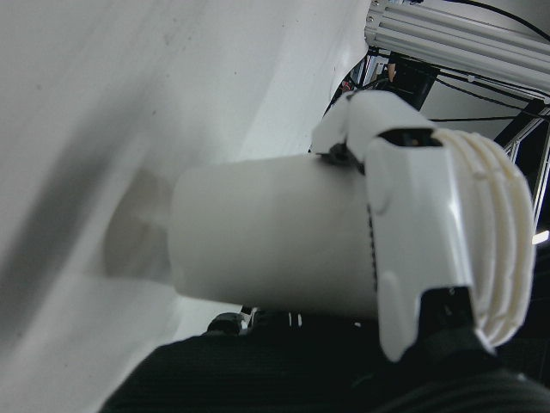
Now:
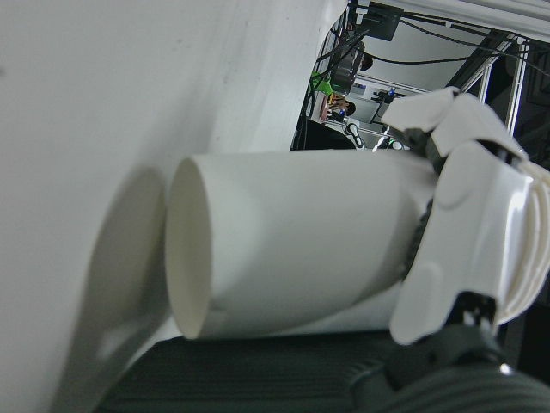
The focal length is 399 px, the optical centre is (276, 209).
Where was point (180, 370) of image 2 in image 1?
on the gripper
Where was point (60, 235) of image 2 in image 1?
out of view
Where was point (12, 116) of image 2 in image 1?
out of view
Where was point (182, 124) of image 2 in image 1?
[70, 55]
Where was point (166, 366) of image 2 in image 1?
on the gripper
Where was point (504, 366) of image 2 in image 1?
on the gripper
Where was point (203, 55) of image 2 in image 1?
out of view
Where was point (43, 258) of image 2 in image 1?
out of view
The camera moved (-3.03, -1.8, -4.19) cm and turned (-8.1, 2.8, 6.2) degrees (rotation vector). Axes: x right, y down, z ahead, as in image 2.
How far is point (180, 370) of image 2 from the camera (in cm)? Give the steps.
In image 1: it moves with the camera, so can't triangulate
Depth ~ 8.6 cm
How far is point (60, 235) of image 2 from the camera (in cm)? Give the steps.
In image 1: out of view, so can't triangulate
Depth ~ 8.3 cm
